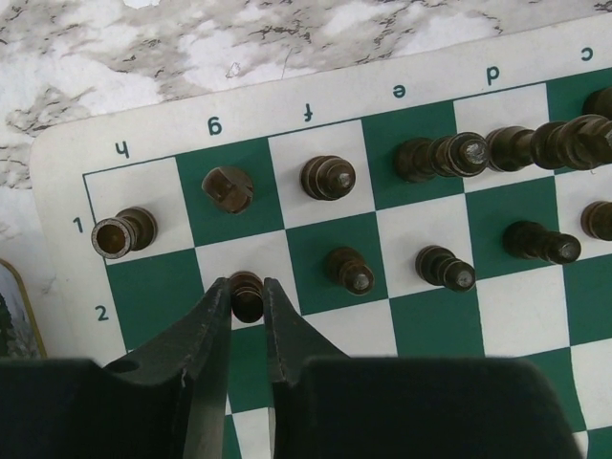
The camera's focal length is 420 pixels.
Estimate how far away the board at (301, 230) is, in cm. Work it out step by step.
Actual span ≈ 22.0 cm
Endpoints: (44, 230), (580, 230)
Span in the image = 580 - 44 = 536 px
Depth = focal length · actual span / span in the image = 420 · 22.0 / 536 = 17.2 cm
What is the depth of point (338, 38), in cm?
15.9
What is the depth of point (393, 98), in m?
0.162
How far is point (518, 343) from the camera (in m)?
0.175
